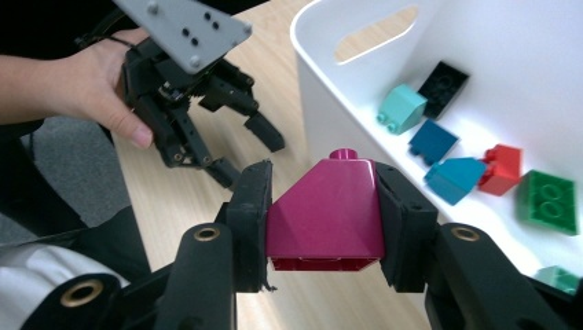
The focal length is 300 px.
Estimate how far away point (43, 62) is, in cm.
23.9
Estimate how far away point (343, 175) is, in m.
0.090
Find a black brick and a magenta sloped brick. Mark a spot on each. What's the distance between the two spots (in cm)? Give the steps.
Black brick: at (444, 84), depth ≈ 29.0 cm
Magenta sloped brick: at (327, 212), depth ≈ 8.6 cm
Gap across the image ≈ 16.7 cm
Depth gap = 29.0 - 8.6 = 20.4 cm
Distance = √(gap across the image² + depth gap²) = √(16.7² + 20.4²) = 26.4 cm
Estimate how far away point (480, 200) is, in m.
0.262
